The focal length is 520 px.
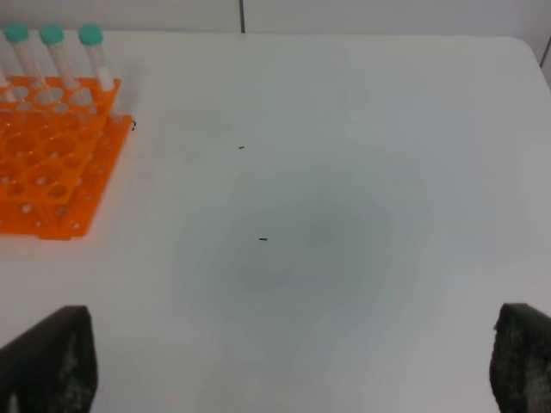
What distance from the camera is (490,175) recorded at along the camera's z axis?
1.721 feet

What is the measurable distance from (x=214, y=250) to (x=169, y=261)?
4.0 centimetres

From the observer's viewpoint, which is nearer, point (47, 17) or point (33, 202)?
point (33, 202)

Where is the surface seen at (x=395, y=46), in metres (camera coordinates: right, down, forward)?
(0.151, -0.206, 0.675)

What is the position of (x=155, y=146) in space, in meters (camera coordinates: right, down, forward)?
(-0.127, -0.063, 0.546)

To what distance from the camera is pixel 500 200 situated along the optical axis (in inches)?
19.84

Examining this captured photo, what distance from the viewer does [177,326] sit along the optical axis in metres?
0.413

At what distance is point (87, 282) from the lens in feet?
1.437

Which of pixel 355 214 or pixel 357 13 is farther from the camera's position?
pixel 357 13

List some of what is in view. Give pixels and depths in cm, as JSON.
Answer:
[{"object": "rack", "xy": [43, 163], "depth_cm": 46.0}, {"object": "bare table", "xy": [326, 214], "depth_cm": 48.9}]

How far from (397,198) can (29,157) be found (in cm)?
33.9

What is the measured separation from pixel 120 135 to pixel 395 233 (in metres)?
0.294

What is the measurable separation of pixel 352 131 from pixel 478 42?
24.8 cm

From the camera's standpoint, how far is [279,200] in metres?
0.500

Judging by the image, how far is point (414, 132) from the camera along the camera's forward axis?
56.6cm

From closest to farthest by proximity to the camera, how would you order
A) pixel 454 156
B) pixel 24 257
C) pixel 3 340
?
pixel 3 340, pixel 24 257, pixel 454 156

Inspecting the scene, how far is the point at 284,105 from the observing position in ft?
1.950

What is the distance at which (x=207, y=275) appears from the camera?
1.455ft
